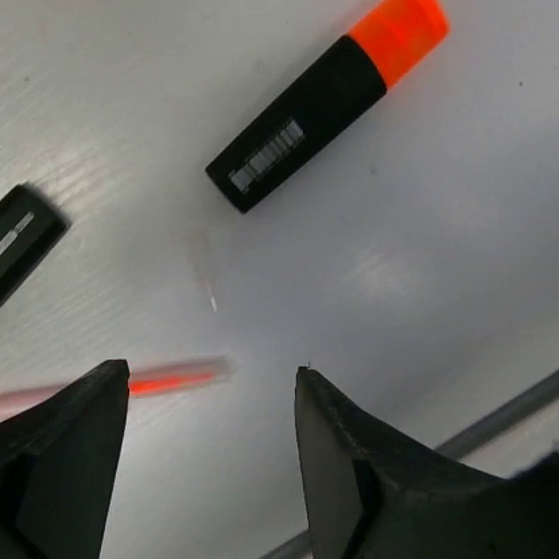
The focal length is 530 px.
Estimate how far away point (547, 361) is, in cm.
25.9
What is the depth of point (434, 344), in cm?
24.7
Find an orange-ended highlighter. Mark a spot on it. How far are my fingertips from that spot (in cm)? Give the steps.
Where the fingertips would meet: at (207, 376), depth ≈ 14.9 cm
Orange-ended highlighter: at (365, 63), depth ≈ 19.2 cm
Ahead = object depth - fingertip depth = 19.2 - 14.9 = 4.3 cm
Right of the fingertips ≈ 5.6 cm
Down from the fingertips ≈ -10.9 cm
Straight-line distance = √(ahead² + right² + down²) = √(4.3² + 5.6² + (-10.9)²) = 13.0 cm
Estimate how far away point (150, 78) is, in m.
0.200
